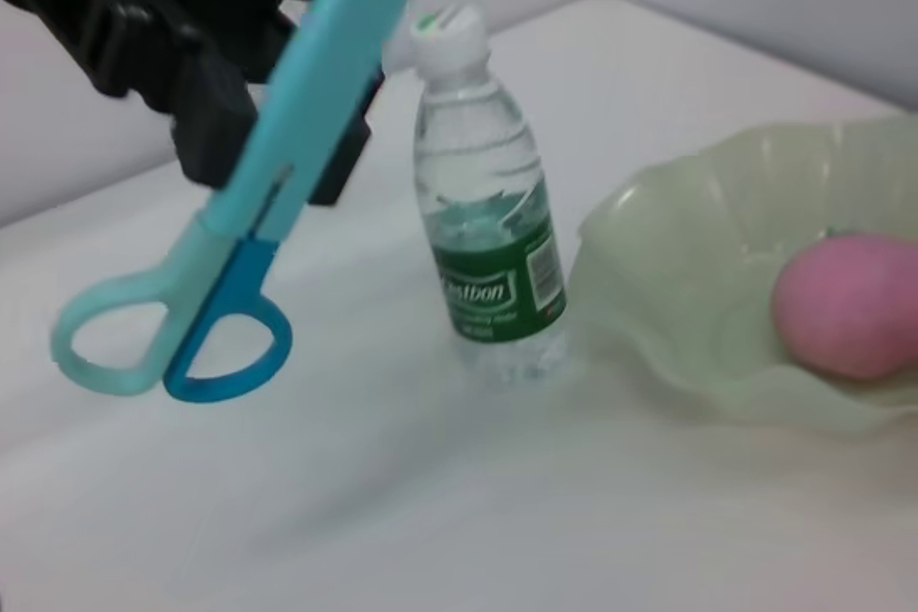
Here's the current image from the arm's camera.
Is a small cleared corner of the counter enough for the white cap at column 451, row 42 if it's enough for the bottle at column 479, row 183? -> yes
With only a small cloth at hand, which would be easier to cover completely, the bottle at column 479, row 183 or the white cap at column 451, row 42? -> the white cap
